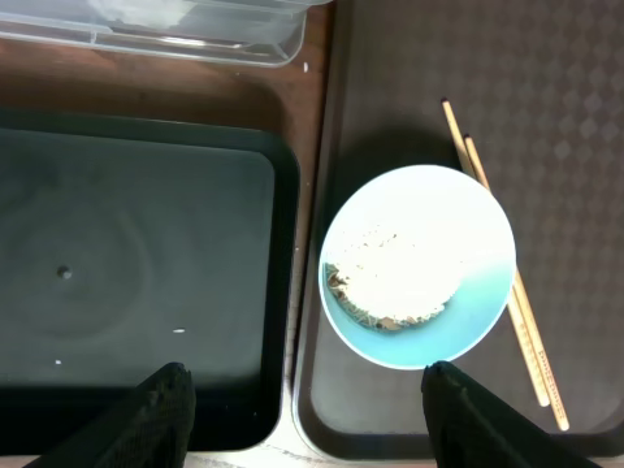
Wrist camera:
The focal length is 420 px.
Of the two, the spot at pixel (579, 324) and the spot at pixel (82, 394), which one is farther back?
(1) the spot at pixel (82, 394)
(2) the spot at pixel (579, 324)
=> 2
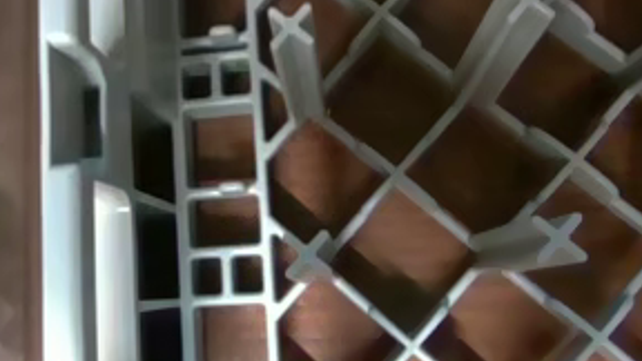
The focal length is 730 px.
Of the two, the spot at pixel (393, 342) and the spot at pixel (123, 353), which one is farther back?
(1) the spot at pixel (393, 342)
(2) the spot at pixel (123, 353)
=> 1
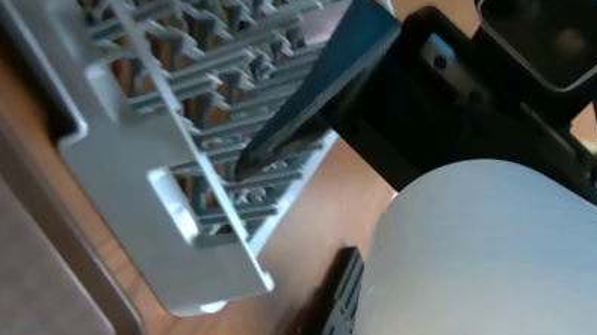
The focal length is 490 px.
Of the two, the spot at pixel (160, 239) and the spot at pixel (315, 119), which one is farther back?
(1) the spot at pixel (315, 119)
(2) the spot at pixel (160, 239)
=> 2
